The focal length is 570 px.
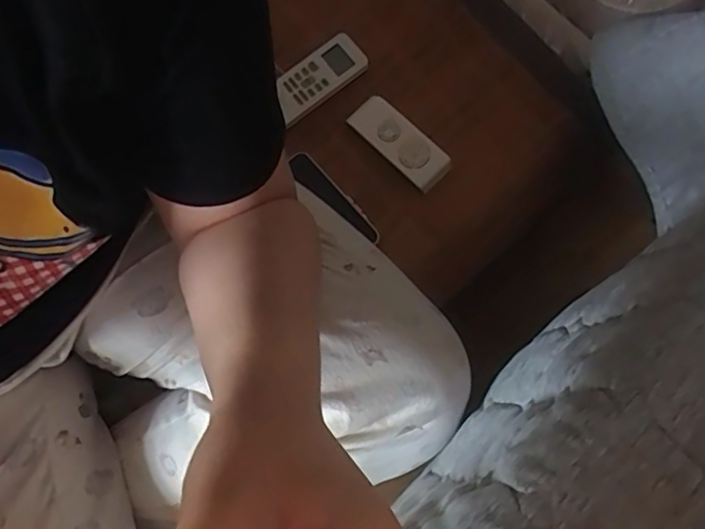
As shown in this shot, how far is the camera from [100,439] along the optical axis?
0.512 m

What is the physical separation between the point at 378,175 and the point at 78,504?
16.81 inches

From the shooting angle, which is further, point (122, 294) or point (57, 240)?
point (122, 294)

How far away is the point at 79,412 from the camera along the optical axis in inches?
19.54

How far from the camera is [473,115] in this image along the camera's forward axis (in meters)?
0.671

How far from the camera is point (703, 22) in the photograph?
1.604 ft

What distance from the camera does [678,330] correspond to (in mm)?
264

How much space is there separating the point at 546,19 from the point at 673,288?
51.5 centimetres

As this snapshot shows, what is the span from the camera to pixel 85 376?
1.753ft

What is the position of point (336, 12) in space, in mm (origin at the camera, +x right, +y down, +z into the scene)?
(-21, -337, 762)

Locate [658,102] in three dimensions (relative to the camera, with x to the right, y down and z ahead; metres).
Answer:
(0.274, -0.145, 0.509)

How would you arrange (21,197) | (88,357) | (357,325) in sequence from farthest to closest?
1. (88,357)
2. (357,325)
3. (21,197)

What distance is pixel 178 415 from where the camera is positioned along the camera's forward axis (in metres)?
0.474

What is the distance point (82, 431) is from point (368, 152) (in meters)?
0.405

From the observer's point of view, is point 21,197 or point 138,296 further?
point 138,296

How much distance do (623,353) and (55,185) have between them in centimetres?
29.2

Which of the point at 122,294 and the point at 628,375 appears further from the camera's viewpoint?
the point at 122,294

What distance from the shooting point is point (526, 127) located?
26.35 inches

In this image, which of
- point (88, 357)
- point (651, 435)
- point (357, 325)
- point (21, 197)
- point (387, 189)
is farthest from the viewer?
point (387, 189)

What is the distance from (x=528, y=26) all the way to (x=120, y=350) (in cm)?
57.7

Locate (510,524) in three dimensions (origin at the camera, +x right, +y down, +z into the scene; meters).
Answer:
(0.068, 0.112, 0.245)

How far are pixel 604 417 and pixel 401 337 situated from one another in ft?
0.628

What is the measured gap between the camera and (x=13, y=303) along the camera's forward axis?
1.080 feet
